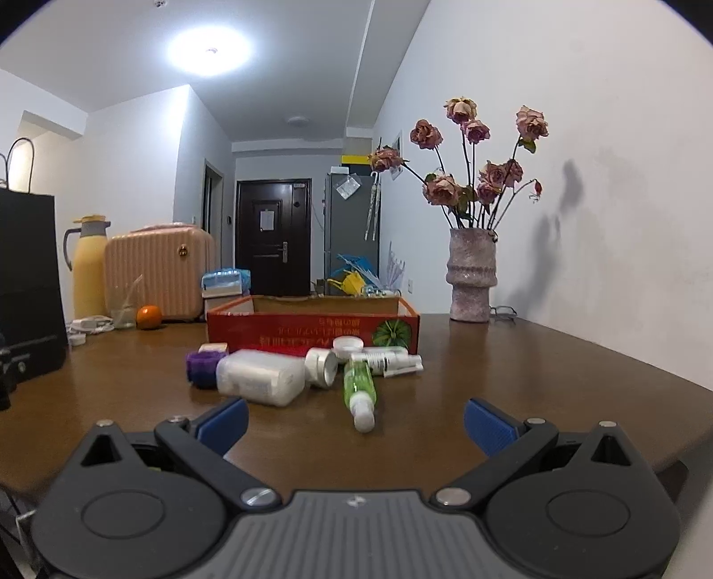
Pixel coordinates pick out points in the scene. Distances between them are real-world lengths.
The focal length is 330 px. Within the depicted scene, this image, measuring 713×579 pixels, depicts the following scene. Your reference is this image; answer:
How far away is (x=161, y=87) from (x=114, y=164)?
3.014ft

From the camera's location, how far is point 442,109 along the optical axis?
1.423m

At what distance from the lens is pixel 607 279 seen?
554 mm

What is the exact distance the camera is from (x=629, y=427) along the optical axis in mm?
251

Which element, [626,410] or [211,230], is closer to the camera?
[626,410]

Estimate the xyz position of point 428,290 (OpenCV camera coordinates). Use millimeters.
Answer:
(396, -177, 1842)

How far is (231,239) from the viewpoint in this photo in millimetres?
4653

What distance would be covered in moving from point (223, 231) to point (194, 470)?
4.826 meters

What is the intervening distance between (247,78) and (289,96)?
0.628 meters

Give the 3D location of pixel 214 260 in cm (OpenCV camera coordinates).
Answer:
(-39.8, -16.8, 84.6)

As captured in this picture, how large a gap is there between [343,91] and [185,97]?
164.6 centimetres

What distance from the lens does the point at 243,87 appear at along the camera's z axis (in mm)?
2628

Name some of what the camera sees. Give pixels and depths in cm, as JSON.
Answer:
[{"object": "red cardboard box", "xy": [311, 327], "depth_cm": 48.9}, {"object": "silver-capped jar", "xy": [321, 364], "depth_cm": 37.7}, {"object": "green bottle", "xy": [360, 385], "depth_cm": 32.8}, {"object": "purple ridged cap", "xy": [204, 364], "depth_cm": 36.0}, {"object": "brown table", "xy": [512, 364], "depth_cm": 47.4}]

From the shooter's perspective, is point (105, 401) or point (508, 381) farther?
point (508, 381)

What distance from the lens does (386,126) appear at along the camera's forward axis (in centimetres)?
282.2

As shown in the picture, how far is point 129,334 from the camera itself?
2.033 ft

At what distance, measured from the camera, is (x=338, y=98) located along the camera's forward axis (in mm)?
3070

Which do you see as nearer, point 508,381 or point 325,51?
point 508,381
